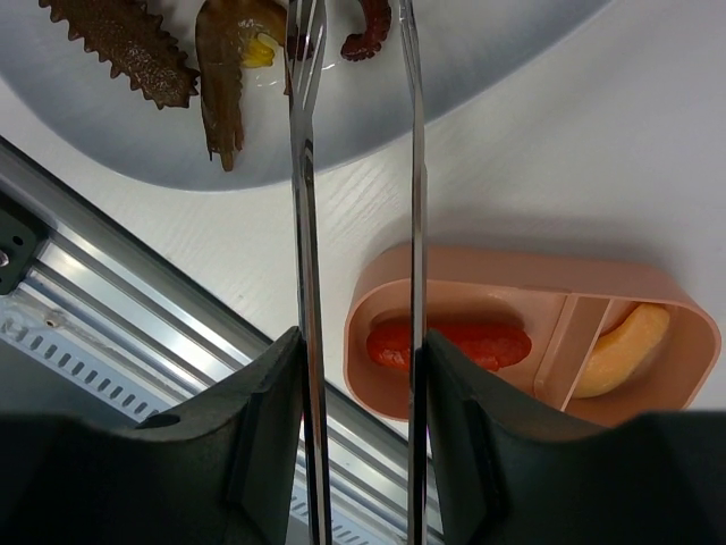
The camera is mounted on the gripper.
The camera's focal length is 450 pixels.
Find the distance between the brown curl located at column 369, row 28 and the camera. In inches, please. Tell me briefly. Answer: Maybe 7.1 in.
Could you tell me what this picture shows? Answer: A pair of shiny tongs held in black gripper fingers reaches over a white surface toward a grey dish of brown, food-like items, with a divided pinkish container holding a red and a yellow-orange item nearby.
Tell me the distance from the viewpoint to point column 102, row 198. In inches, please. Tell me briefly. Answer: Roughly 9.9 in.
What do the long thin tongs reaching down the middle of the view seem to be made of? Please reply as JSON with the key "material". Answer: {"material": "metal"}
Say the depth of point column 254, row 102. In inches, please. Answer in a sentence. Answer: It's roughly 7.9 in from the lens.
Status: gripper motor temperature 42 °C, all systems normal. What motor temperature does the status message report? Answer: The gripper motor temperature is reported as 42 °C.
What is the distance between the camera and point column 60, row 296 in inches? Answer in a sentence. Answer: It's roughly 11.6 in from the lens.
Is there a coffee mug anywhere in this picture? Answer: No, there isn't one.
